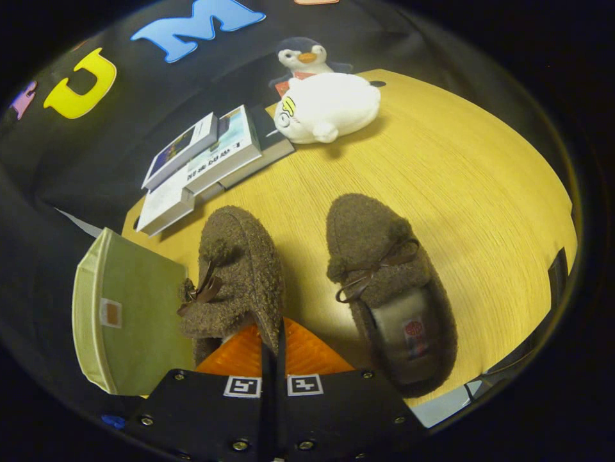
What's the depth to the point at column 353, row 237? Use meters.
0.183 meters
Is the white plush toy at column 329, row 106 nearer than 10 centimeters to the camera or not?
No
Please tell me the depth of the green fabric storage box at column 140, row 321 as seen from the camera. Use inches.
7.2 inches
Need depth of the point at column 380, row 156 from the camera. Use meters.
0.297 meters
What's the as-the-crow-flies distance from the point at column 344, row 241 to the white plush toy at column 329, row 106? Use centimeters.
24.5 centimeters
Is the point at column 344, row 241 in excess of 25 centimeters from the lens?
No
